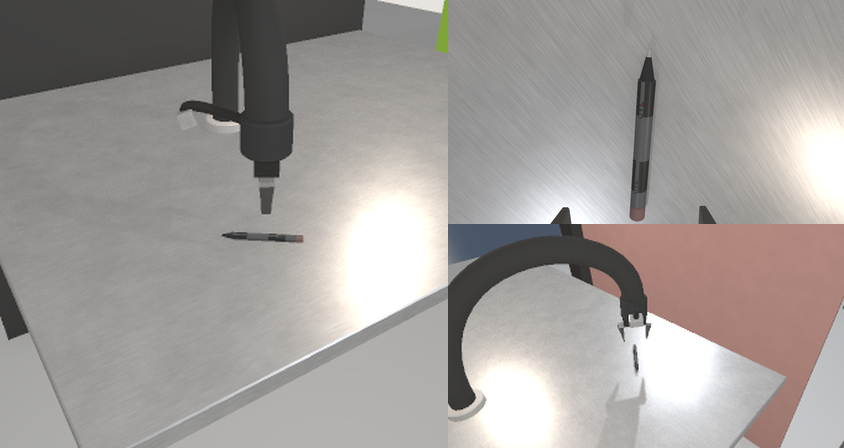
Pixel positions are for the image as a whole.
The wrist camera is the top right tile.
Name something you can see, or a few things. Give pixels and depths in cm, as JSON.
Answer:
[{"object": "marker", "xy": [642, 139], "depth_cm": 19.2}]

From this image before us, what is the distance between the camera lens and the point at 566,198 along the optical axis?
22.1cm

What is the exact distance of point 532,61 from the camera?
7.19 inches

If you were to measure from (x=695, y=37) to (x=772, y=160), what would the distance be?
0.355 feet

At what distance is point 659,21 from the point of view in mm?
176

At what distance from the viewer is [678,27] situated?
178 millimetres

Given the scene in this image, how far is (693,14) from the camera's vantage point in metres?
0.176

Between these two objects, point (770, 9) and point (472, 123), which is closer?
point (770, 9)

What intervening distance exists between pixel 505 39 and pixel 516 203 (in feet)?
0.400

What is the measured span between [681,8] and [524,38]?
96mm

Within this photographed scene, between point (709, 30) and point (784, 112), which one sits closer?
point (709, 30)

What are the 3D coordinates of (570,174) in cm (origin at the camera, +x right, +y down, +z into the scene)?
(-5.4, 4.5, 21.3)

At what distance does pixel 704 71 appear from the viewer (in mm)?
189

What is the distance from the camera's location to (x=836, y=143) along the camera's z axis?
21.1 centimetres

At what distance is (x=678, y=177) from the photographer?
217mm

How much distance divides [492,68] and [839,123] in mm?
235

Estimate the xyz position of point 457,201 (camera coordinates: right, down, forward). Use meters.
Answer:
(-0.140, 0.066, 0.218)
